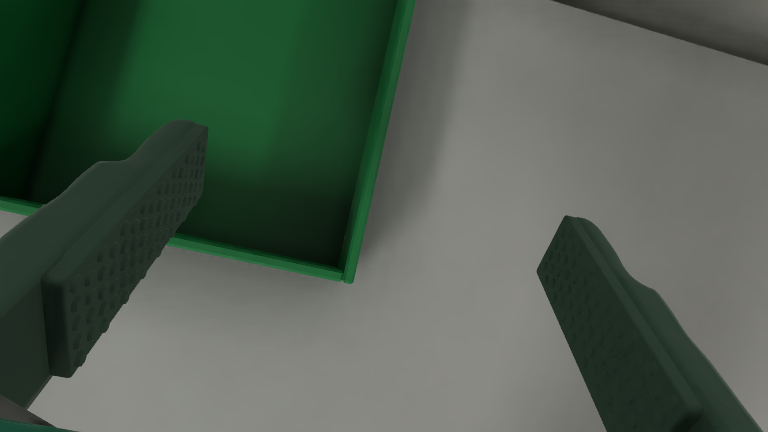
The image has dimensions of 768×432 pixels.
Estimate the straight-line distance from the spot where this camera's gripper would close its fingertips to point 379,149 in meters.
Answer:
0.039

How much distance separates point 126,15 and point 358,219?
140mm

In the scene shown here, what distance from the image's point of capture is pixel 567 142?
0.244m

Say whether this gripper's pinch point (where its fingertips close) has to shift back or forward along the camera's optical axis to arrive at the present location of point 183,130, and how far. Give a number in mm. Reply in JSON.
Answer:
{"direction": "back", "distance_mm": 20}

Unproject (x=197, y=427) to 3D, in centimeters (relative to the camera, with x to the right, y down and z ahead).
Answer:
(-7.9, 9.0, 21.0)

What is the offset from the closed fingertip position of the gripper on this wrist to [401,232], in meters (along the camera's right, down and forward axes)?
(0.008, 0.011, 0.083)

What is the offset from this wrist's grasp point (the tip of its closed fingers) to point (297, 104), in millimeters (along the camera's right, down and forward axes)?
(-39, -47, 76)

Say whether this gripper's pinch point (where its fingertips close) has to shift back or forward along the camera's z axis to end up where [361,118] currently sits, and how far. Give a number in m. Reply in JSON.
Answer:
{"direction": "forward", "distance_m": 0.080}

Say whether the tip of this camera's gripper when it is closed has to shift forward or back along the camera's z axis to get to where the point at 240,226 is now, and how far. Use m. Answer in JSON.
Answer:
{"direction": "forward", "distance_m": 0.068}

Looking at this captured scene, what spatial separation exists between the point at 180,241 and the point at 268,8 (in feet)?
0.388

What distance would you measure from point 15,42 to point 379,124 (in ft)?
0.438

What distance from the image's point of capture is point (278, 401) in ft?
0.707

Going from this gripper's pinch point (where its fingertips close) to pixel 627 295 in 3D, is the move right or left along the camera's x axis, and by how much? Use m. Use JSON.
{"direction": "right", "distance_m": 0.057}

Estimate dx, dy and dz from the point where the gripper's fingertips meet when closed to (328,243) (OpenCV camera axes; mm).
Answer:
(-25, 16, 73)

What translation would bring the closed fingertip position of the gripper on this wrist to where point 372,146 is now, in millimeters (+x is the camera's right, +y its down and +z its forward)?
(-5, -22, 34)

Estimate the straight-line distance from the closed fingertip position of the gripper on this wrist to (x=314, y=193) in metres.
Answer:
0.081

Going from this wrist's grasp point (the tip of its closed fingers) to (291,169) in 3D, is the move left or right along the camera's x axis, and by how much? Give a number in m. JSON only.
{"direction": "left", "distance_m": 0.042}

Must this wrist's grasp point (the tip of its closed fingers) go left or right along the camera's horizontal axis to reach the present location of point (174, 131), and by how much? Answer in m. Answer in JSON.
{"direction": "left", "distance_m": 0.053}

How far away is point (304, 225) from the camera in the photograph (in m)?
0.219

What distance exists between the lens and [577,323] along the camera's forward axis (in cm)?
12.6
